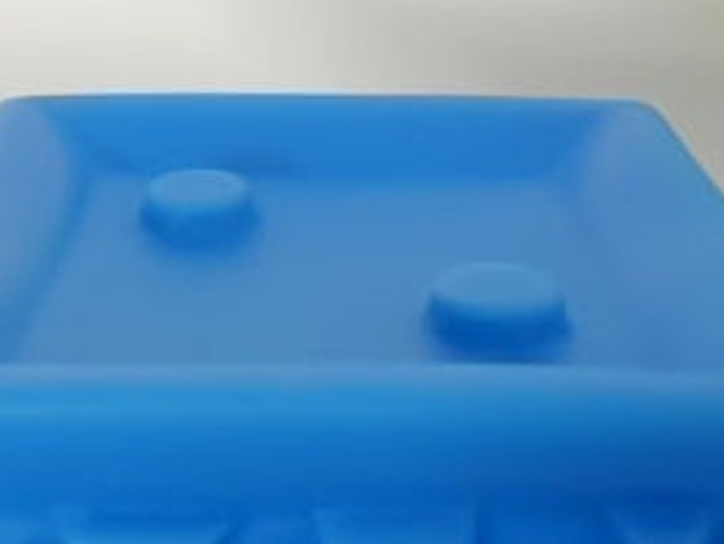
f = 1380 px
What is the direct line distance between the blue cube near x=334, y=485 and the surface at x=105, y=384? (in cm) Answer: I'd say 1.2 cm.
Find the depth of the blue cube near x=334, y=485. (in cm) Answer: Its depth is about 7.0 cm.
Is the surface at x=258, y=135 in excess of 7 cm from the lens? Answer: Yes
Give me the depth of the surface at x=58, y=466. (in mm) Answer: That's 69 mm.
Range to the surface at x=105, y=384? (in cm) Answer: The surface at x=105, y=384 sits about 6.9 cm away.
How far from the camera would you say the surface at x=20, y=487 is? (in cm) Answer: It's 7.0 cm away.
